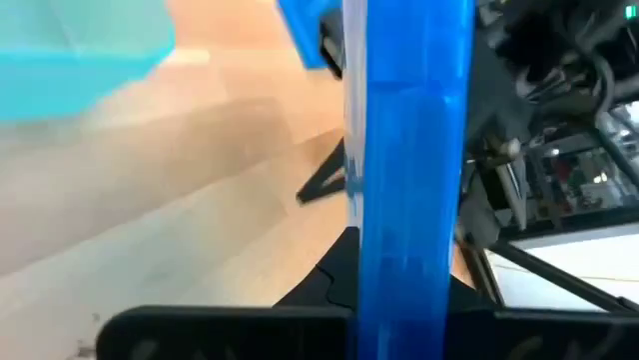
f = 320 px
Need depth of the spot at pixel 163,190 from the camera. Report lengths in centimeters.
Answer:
19 cm
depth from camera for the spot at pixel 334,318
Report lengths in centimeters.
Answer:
3 cm
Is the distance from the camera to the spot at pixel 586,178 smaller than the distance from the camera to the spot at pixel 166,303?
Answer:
No
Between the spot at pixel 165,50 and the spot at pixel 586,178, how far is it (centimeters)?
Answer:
399 cm
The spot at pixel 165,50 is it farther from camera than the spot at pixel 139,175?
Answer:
No
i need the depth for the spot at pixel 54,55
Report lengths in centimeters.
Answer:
10 cm
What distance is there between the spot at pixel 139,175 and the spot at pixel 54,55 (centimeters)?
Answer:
8 cm
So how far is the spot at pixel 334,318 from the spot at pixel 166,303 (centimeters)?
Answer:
17 cm
